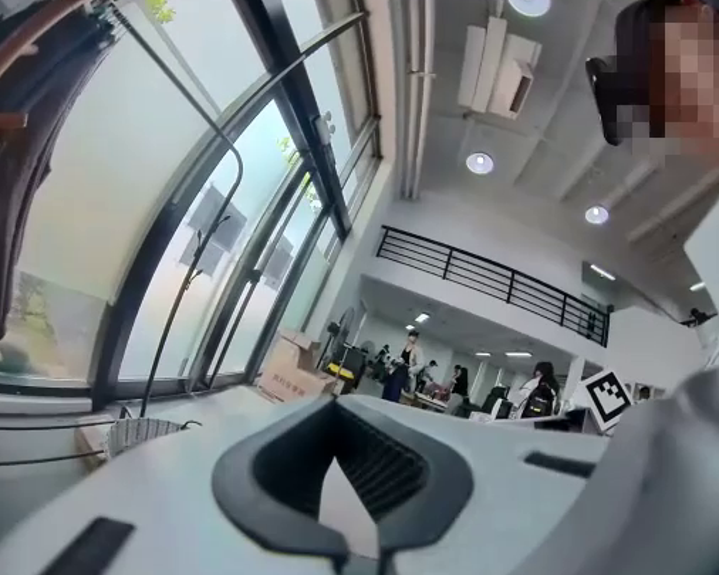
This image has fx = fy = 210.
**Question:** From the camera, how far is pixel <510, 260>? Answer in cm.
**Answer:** Estimated at 433.9 centimeters.

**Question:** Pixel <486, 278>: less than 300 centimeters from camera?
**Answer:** No.

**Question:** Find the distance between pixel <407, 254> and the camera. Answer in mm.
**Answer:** It's roughly 4609 millimeters from the lens.

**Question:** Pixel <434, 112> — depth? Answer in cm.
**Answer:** It's about 373.9 centimeters away.

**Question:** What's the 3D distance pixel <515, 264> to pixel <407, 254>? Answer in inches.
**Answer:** I get 96.8 inches.

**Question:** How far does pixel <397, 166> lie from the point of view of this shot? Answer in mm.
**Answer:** Around 4174 millimeters.

